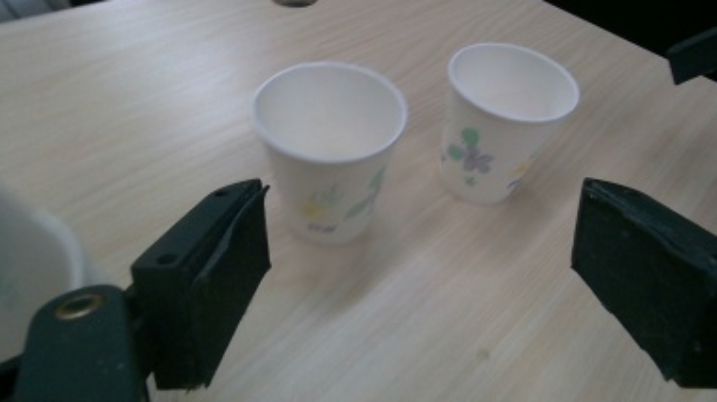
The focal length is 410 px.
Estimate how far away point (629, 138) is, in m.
0.332
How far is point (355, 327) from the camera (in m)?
0.204
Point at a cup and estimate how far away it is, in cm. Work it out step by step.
Position in the image: (512, 97)
Edge pixels: (503, 199), (516, 45)
Apparent size = sqrt((516 - 503)^2 + (199 - 45)^2) = 155 px
Physical size: about 9.6 cm
Distance from the camera = focal length * physical size / apparent size = 410 * 9.6 / 155 = 25.4 cm
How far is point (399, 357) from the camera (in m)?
0.197
